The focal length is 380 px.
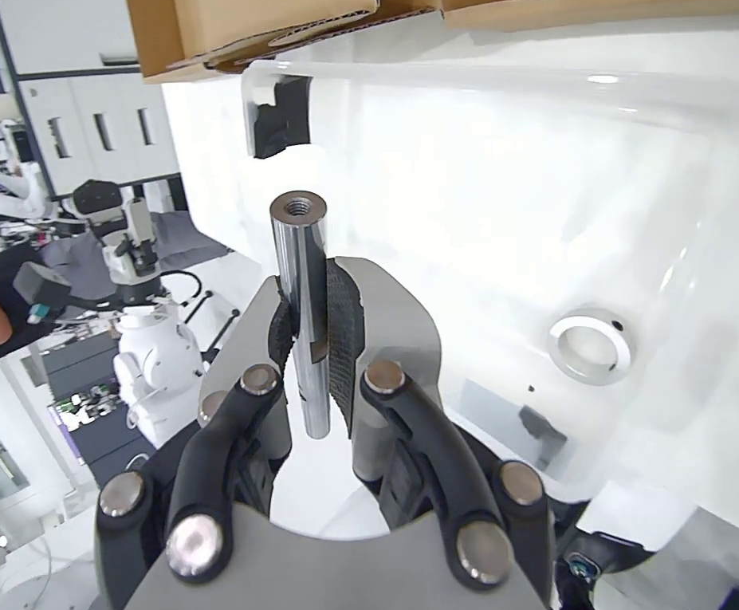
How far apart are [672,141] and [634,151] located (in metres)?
0.018

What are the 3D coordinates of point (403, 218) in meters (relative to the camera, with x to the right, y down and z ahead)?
(0.029, -0.079, 0.341)

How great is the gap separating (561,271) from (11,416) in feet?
21.354

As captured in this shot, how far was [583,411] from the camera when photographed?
0.956 ft

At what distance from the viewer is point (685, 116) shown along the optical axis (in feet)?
0.588

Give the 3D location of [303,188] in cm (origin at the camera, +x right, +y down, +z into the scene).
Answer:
(-7.9, -13.5, 42.7)

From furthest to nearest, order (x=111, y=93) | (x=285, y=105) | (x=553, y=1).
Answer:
(x=111, y=93) > (x=285, y=105) > (x=553, y=1)

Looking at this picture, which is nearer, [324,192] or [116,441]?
[324,192]

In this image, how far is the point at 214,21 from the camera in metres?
0.312

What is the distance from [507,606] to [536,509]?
0.065 feet

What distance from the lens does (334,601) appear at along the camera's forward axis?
0.054 meters

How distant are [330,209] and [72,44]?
1275 mm

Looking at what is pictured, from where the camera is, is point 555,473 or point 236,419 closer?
point 236,419

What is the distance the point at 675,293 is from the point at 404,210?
0.672 ft

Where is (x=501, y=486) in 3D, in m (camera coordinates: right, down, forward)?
(0.024, 0.034, 0.073)

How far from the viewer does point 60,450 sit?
4.913 metres

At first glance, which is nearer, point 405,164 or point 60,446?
point 405,164

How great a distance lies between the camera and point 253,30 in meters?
0.273

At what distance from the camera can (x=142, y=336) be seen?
481mm

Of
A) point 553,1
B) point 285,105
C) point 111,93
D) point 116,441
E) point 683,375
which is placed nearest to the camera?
point 553,1

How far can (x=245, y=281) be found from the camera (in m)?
2.434

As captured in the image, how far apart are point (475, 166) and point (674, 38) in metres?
0.128

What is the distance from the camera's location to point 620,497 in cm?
30.1
